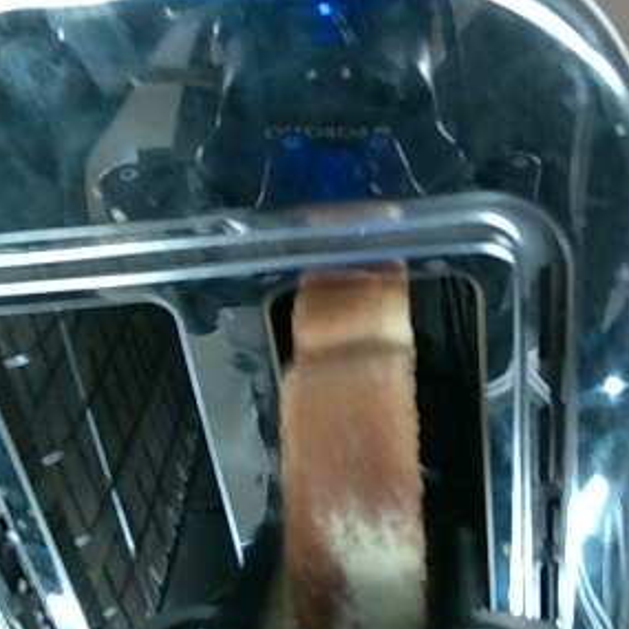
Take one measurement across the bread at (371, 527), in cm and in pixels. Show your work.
Actual size ≈ 2.1 cm
Endpoints: (283, 531), (425, 526)
Size in pixels = √((425 − 283)² + (531 − 526)²) = 142 px
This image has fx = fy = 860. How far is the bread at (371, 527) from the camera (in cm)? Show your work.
Distance from the camera = focal length × actual size / size in pixels = 860 × 2.1 / 142 = 12.7 cm
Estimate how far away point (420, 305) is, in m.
0.170
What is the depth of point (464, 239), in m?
0.142
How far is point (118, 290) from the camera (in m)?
0.140
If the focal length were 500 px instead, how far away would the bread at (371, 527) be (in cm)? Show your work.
Distance from the camera = focal length × actual size / size in pixels = 500 × 2.1 / 142 = 7.4 cm
